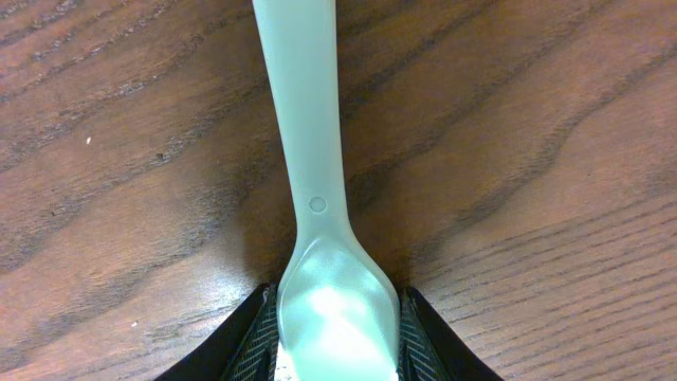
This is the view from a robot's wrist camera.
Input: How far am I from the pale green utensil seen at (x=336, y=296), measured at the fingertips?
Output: 0.011 metres.
